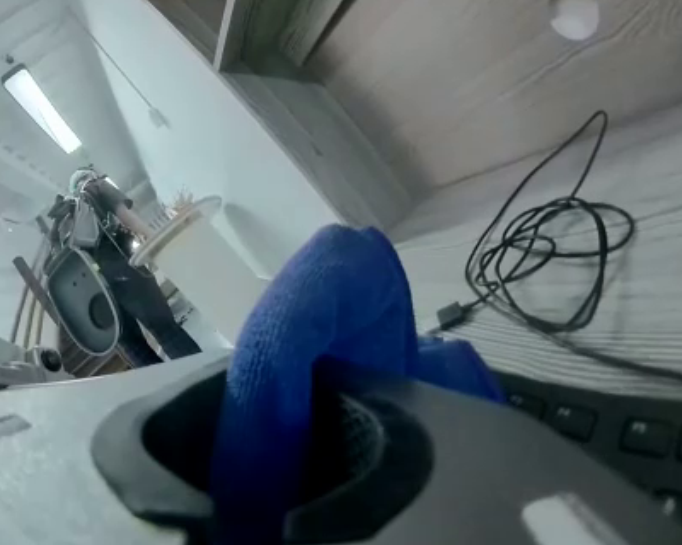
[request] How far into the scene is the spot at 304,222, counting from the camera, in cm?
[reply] ~92.1 cm
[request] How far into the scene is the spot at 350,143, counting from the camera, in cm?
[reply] ~35.7 cm
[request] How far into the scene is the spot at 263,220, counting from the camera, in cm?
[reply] ~117.6 cm
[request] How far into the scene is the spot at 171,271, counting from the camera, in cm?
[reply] ~84.8 cm
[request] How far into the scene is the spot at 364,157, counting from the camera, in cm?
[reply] ~36.9 cm
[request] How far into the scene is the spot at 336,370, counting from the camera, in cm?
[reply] ~9.2 cm
